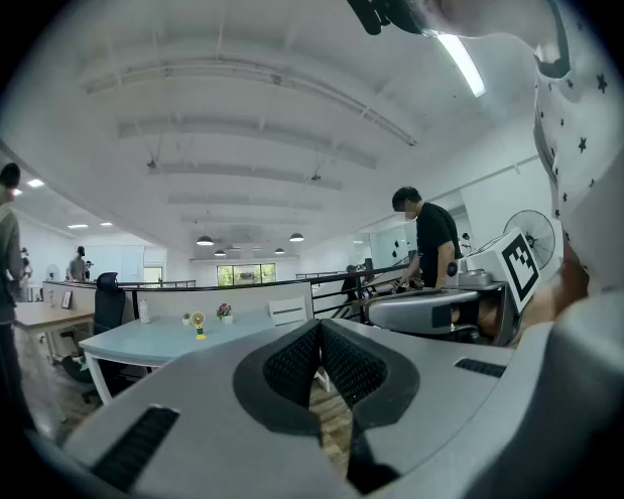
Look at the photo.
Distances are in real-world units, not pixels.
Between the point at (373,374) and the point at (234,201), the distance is 5.46 m.
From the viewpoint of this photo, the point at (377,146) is 2.82 m away.
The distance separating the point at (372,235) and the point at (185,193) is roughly 6.52 m.
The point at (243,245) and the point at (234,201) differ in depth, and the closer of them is the point at (234,201).
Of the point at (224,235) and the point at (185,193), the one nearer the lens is the point at (185,193).
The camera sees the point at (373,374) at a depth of 0.06 m.
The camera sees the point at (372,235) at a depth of 5.53 m.
